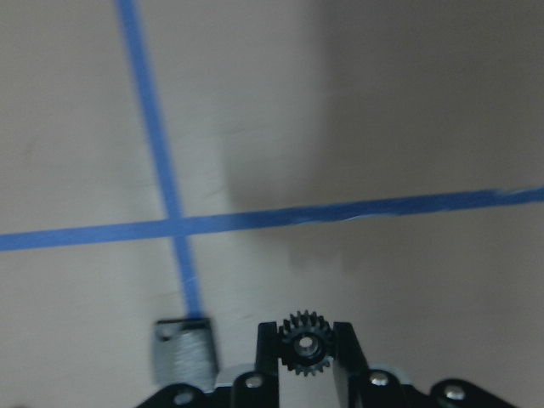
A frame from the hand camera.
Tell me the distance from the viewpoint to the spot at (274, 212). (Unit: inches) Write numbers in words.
nine inches

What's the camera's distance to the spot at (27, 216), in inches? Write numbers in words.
nine inches

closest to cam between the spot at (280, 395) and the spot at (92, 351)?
the spot at (280, 395)

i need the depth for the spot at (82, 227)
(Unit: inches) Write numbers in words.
nine inches

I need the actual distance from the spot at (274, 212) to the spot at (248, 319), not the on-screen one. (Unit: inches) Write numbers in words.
three inches

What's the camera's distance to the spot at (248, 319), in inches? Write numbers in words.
nine inches

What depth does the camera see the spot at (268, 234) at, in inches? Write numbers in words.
nine inches

